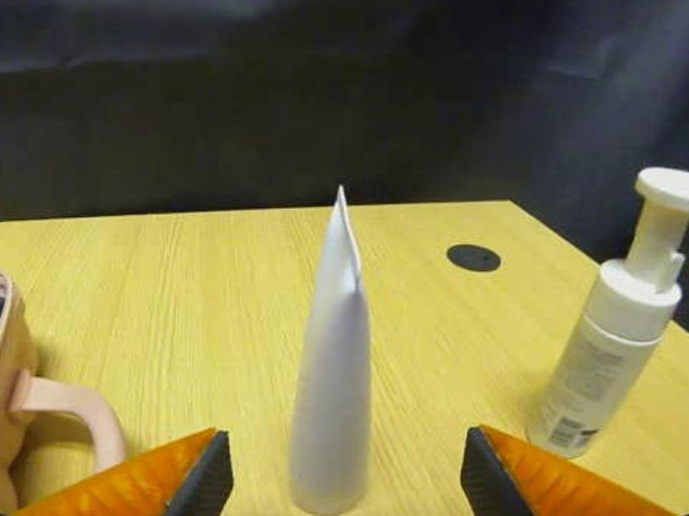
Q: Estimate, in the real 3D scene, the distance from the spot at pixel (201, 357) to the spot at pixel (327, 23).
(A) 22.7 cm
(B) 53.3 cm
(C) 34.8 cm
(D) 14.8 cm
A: (C) 34.8 cm
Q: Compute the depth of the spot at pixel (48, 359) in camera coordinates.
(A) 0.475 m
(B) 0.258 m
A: (B) 0.258 m
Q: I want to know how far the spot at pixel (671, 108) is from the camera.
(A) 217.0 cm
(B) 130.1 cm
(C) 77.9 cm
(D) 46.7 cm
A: (D) 46.7 cm
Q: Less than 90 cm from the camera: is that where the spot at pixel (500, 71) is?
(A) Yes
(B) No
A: (A) Yes
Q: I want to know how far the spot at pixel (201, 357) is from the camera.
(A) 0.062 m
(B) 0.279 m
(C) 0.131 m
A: (B) 0.279 m
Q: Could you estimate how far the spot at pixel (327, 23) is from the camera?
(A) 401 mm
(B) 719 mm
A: (A) 401 mm
